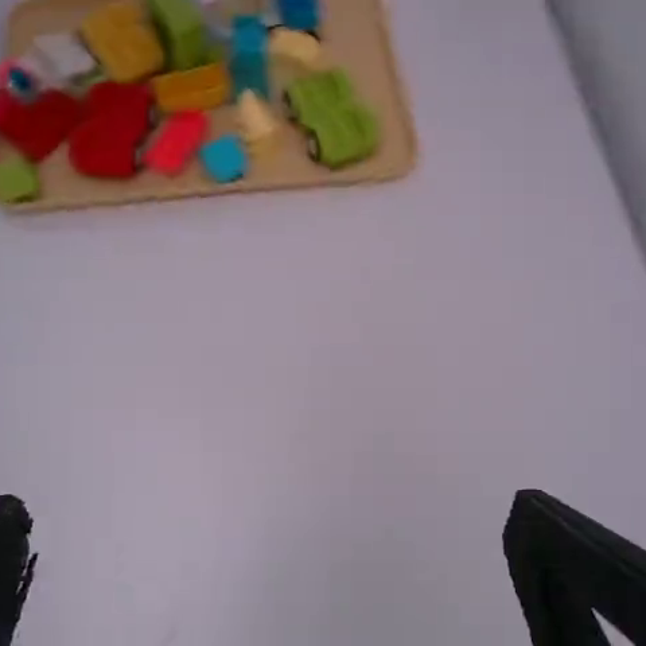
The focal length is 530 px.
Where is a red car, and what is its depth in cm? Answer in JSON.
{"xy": [182, 135], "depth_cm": 46.0}
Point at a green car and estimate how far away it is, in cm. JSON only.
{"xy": [341, 127], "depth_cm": 44.7}
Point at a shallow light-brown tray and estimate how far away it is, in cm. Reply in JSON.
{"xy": [355, 39], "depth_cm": 51.9}
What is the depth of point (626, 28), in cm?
46.2
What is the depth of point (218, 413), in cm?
38.0
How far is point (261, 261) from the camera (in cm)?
42.8
